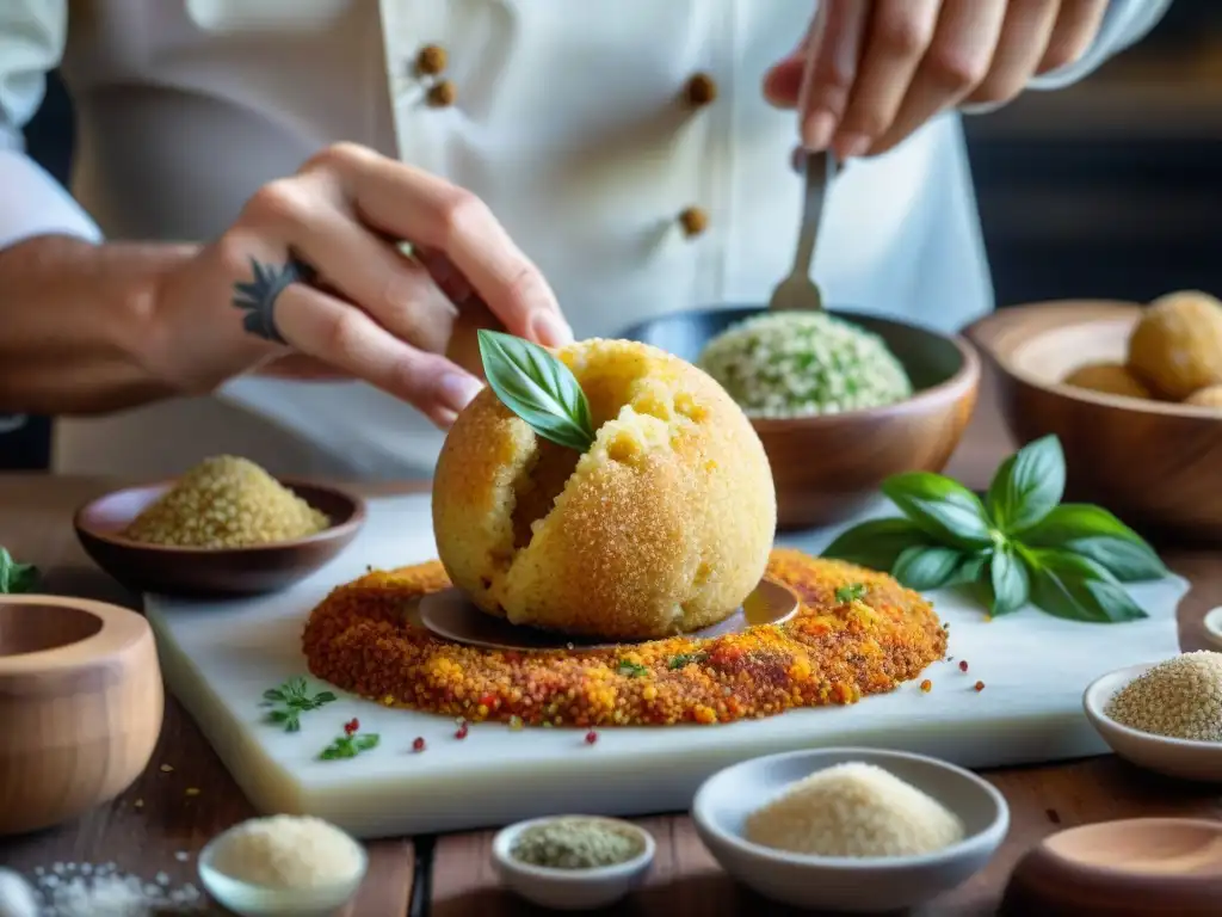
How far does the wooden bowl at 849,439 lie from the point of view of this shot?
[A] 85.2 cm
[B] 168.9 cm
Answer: A
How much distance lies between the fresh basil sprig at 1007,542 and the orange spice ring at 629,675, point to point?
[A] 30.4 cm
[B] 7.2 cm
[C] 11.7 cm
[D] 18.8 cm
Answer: D
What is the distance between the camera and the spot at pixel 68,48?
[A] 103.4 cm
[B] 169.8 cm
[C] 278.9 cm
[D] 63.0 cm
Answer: A
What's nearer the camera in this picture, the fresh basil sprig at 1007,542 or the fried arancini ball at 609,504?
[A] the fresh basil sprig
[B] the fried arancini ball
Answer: B
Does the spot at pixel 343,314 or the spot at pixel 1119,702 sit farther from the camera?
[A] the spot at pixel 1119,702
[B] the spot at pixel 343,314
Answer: B
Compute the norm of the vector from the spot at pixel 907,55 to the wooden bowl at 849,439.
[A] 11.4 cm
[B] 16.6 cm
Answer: B
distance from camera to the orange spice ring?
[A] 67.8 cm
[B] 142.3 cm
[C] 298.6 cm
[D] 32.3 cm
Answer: A
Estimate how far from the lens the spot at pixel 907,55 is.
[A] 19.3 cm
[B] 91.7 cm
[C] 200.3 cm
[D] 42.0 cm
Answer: B
